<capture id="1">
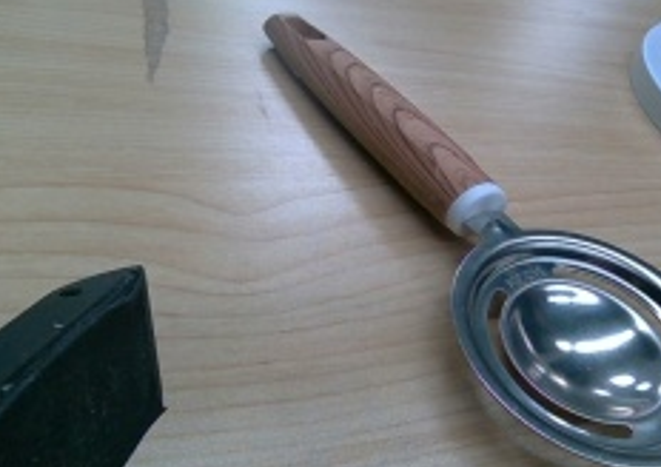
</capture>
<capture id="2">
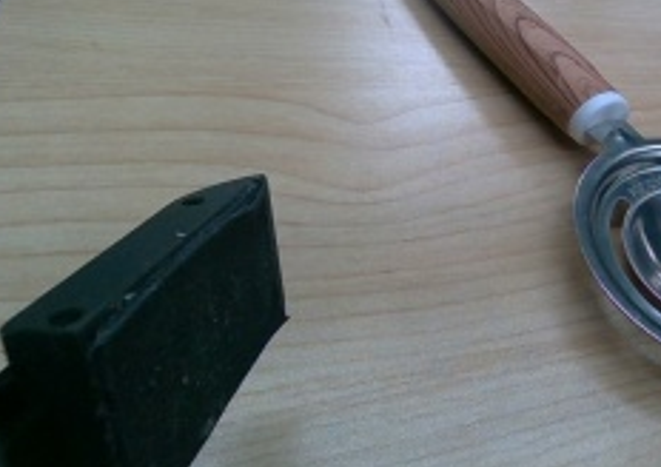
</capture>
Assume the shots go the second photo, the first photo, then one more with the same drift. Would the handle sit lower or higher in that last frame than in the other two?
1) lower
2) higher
1
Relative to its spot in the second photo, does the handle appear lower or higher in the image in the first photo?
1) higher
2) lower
2
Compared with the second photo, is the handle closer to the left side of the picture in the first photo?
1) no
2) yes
2
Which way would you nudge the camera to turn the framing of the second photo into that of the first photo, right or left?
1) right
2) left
1
